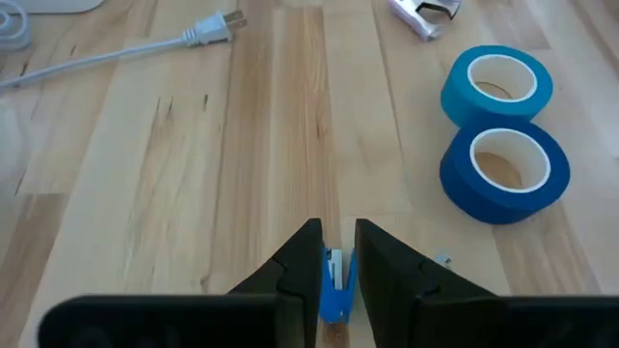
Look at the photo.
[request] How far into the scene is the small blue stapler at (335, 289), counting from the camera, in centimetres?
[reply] 15 centimetres
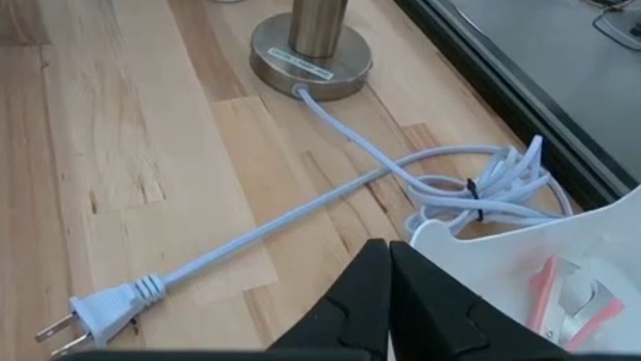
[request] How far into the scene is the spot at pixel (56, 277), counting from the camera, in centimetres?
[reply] 23 centimetres
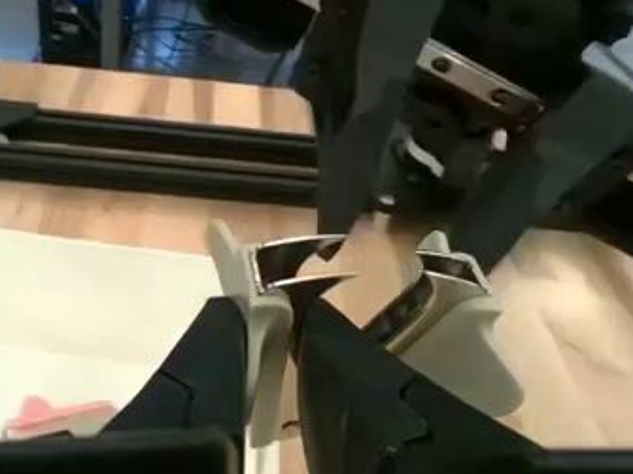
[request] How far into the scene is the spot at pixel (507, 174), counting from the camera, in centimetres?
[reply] 17 centimetres
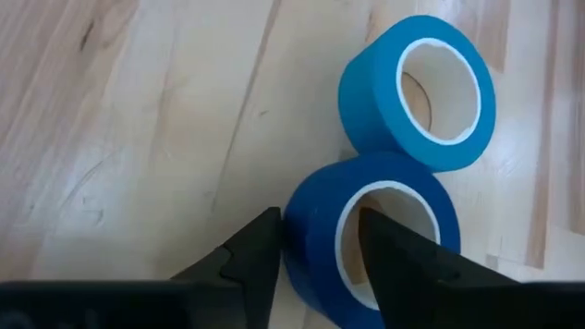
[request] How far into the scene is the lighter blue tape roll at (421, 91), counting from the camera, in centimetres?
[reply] 14 centimetres
